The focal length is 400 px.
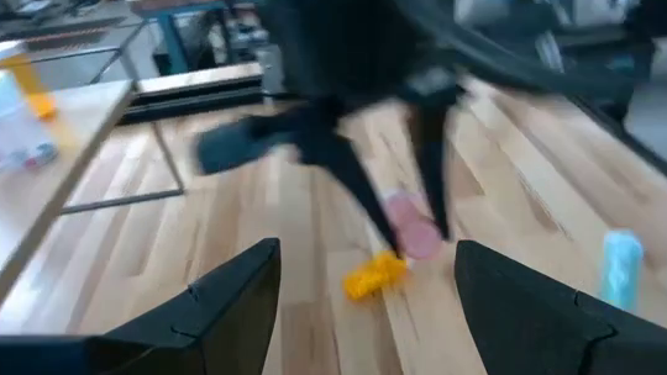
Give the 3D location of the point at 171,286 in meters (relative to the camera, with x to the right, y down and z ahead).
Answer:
(-0.152, 0.093, 0.377)

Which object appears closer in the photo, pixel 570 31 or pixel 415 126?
pixel 415 126

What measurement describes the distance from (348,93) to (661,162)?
0.435 meters

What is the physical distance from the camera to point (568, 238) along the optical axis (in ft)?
1.200

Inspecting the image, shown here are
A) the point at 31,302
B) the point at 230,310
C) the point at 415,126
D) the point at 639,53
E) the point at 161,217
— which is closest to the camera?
the point at 230,310

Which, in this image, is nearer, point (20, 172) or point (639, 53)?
point (20, 172)

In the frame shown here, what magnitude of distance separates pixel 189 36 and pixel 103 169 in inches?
56.12

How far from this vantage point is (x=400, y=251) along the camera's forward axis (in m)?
0.243

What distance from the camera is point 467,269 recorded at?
0.098 meters

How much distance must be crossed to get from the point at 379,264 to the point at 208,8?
1.489 metres

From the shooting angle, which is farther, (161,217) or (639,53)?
(639,53)

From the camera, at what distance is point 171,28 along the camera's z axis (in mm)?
1589

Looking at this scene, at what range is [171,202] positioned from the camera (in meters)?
0.477

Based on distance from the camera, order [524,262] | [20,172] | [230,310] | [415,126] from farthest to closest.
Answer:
1. [524,262]
2. [20,172]
3. [415,126]
4. [230,310]

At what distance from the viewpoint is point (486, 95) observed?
23.33 inches

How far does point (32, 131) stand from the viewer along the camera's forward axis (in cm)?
28.0

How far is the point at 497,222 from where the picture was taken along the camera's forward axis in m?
0.391

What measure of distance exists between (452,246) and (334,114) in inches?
8.82

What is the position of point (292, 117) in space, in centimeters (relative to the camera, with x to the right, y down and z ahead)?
(-2.1, -3.6, 20.6)

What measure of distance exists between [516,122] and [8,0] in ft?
17.919

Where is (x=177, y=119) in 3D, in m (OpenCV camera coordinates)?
(-0.252, -0.111, 0.650)

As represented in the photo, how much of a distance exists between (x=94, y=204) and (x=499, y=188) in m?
0.479

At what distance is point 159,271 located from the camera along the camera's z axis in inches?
15.51
